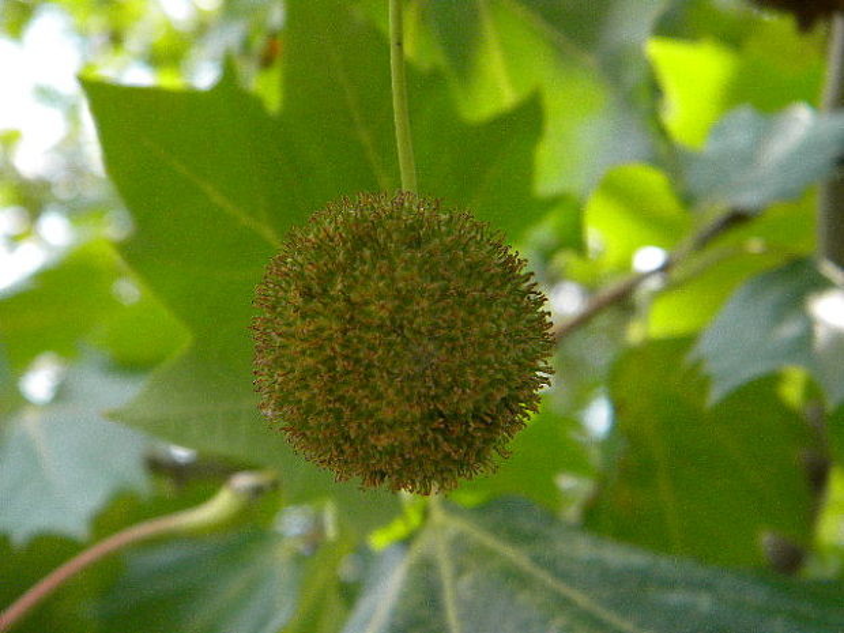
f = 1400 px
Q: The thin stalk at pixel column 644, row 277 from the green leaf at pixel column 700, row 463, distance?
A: 32 millimetres
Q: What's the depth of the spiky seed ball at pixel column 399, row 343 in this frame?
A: 148 millimetres
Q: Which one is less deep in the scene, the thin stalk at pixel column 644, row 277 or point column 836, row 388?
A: point column 836, row 388
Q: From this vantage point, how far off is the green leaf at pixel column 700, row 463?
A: 219 millimetres
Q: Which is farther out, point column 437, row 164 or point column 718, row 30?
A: point column 718, row 30
